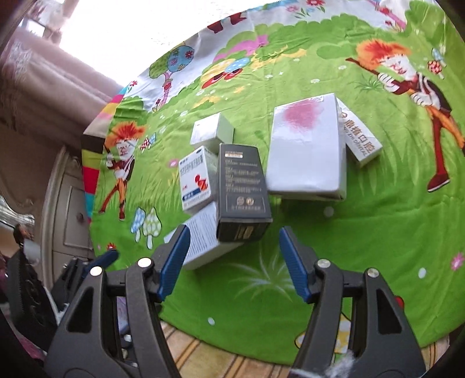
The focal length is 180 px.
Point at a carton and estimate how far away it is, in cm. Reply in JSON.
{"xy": [244, 211], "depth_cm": 12.2}
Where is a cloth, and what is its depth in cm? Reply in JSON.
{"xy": [212, 307], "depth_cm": 16.8}
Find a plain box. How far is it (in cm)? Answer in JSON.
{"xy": [307, 164], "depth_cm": 12.9}
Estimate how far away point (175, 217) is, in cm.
24.1
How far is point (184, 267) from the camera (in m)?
0.17
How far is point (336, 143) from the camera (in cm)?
11.6
